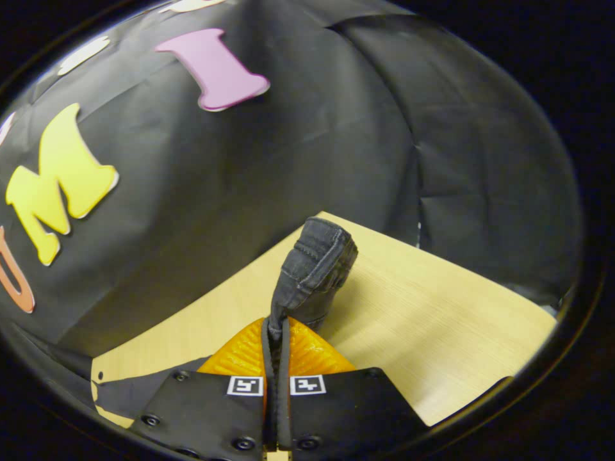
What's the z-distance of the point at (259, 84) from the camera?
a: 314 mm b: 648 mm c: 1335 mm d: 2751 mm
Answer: a
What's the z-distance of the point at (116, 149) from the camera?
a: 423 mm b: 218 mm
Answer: b
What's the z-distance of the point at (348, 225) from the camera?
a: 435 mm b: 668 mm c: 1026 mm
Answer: a
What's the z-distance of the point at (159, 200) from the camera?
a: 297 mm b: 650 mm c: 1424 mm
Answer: a
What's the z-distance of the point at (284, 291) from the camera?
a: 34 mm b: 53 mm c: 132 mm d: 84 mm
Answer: c
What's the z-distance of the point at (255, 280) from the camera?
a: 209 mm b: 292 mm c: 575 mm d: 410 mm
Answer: d
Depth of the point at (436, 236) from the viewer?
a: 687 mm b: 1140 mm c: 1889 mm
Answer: a
